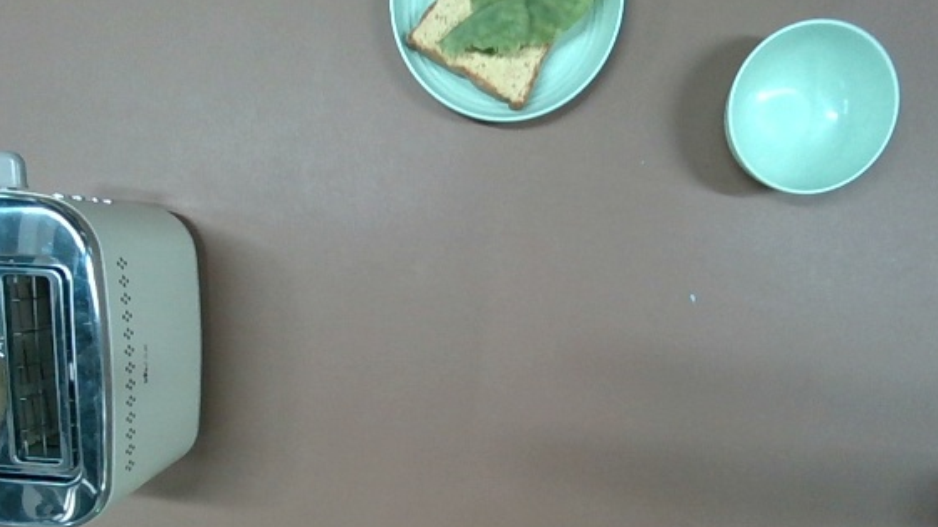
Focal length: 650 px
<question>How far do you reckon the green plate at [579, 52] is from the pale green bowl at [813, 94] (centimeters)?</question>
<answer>20.5cm.</answer>
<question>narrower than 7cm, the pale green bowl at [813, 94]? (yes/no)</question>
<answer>No.</answer>
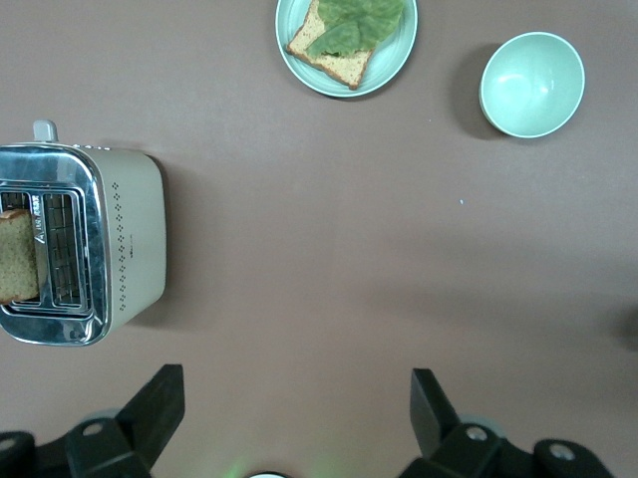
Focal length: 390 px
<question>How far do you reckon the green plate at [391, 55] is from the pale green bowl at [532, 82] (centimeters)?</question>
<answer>20.6cm.</answer>
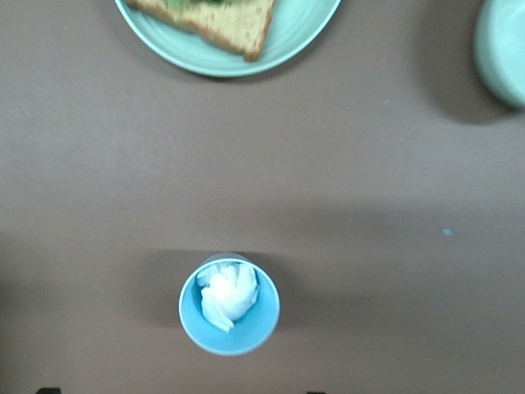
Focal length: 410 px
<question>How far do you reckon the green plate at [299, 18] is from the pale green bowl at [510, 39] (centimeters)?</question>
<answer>17.5cm.</answer>
